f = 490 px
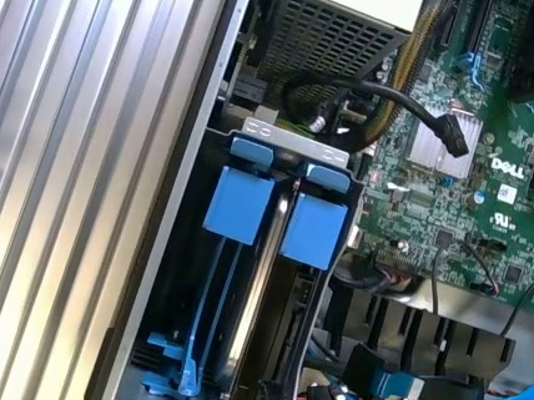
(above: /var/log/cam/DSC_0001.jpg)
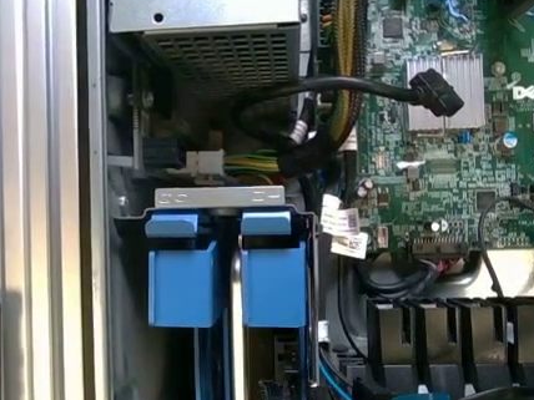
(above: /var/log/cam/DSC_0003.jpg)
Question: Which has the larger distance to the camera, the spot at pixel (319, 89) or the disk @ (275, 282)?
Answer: spot at pixel (319, 89)

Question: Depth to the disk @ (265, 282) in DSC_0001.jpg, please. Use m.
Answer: 0.199

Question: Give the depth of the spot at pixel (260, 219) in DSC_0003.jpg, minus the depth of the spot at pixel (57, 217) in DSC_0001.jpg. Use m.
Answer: -0.175

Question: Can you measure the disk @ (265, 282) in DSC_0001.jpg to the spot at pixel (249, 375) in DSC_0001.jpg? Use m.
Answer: 0.038

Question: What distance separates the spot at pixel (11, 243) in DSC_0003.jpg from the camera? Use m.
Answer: 0.336

